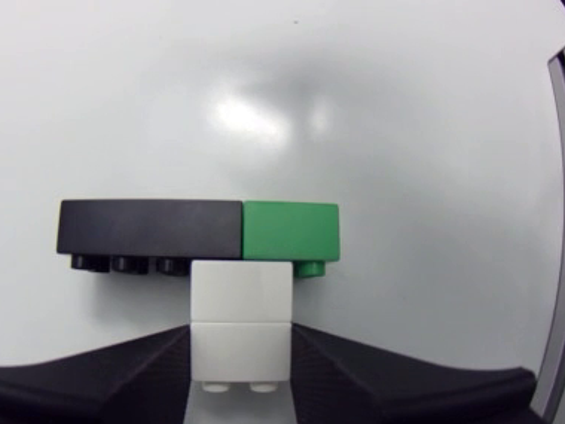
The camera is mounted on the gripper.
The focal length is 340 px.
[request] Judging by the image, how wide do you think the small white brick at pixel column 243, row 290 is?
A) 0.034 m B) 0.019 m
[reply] B)
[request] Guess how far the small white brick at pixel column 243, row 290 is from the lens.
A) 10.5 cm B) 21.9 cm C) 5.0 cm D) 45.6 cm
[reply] A)
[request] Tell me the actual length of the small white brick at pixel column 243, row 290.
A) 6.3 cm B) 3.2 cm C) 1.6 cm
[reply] B)
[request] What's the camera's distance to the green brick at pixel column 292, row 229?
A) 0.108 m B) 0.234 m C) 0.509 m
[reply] A)
